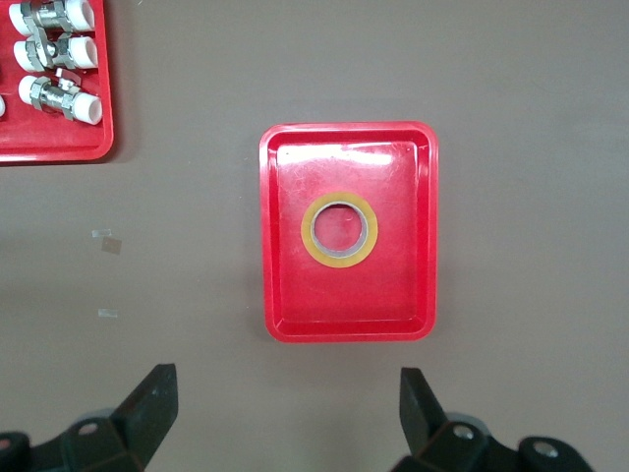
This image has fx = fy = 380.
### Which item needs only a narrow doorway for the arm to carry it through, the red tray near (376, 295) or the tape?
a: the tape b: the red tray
a: the tape

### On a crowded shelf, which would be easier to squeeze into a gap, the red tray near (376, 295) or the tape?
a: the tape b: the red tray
a: the tape

